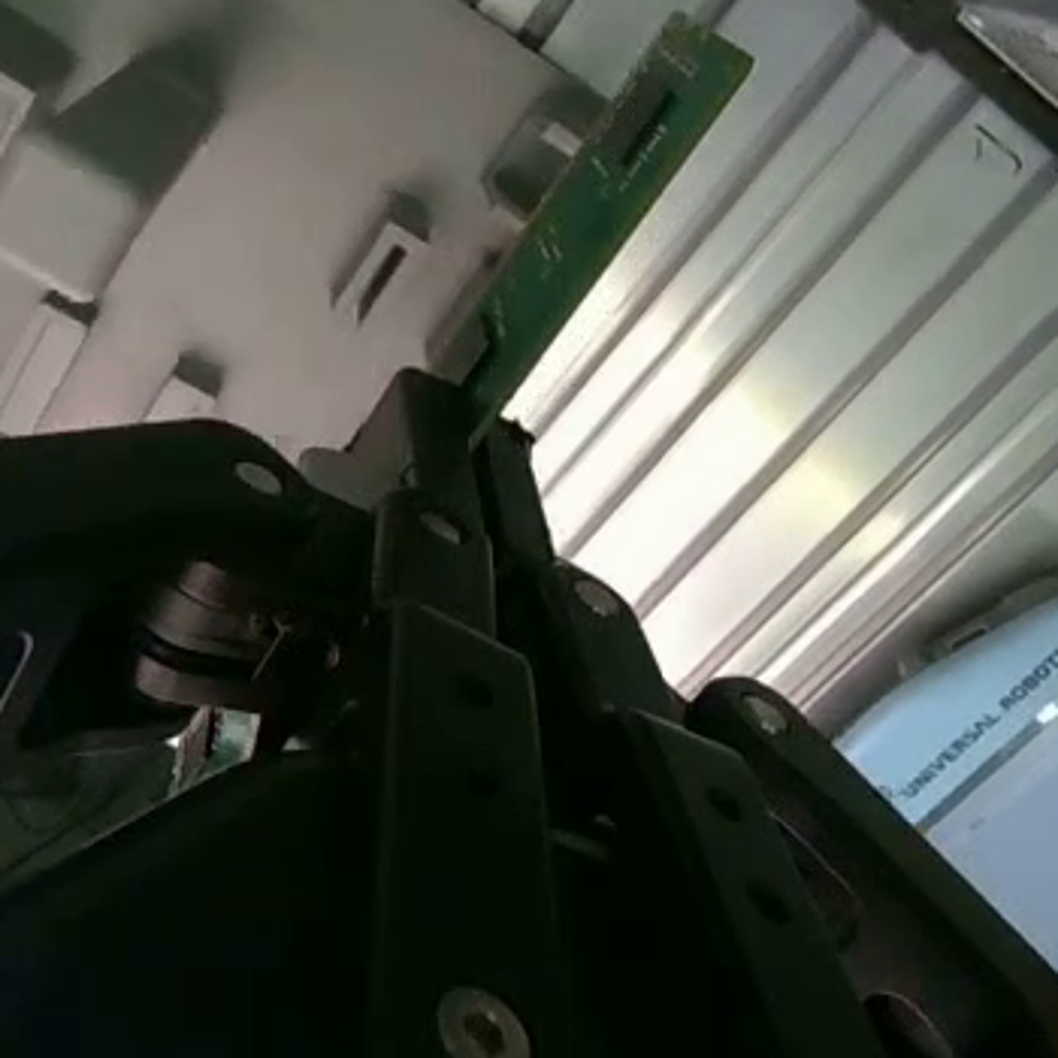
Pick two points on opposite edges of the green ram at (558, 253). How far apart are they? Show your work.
Physical size: about 5.4 cm
Edge pixels: (461, 386), (718, 35)
Size in pixels = sqrt((718 - 461)^2 + (386 - 35)^2) = 435 px
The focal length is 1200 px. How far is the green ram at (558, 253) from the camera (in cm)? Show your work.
Depth = focal length * physical size / size in pixels = 1200 * 5.4 / 435 = 14.9 cm
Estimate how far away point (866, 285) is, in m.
0.390
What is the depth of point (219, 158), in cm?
36.7
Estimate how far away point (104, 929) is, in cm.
6.7
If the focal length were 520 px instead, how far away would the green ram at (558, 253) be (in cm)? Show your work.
Depth = focal length * physical size / size in pixels = 520 * 5.4 / 435 = 6.5 cm
